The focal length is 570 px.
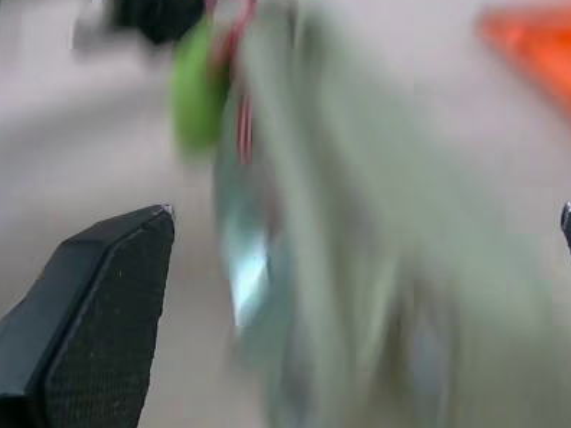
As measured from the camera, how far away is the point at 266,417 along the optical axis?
0.283 meters

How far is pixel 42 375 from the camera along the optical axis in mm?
61

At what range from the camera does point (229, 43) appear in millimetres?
238

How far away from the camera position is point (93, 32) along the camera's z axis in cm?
33.9

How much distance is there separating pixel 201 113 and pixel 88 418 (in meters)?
0.193

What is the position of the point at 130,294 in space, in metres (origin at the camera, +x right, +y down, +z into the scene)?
(-0.022, 0.011, 0.083)

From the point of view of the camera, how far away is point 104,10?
1.056 ft

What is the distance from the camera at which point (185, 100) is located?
249 mm

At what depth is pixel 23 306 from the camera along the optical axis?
69 mm

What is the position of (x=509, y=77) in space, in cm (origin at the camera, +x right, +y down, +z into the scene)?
(20.4, -12.4, 49.9)

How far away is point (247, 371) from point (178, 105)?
0.140 m

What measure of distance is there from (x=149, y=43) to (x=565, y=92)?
350 mm

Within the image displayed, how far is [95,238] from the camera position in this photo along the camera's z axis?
8.1cm

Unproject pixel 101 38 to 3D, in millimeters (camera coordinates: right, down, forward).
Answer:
(-110, -105, 337)

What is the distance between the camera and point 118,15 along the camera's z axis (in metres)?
0.320
